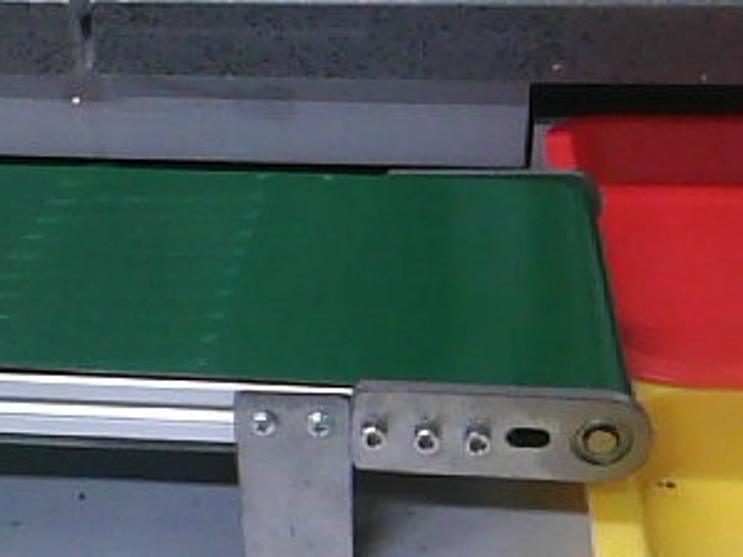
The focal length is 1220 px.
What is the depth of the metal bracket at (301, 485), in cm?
35.5
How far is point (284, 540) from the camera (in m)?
0.36
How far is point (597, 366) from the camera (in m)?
0.34
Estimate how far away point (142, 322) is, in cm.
37.3
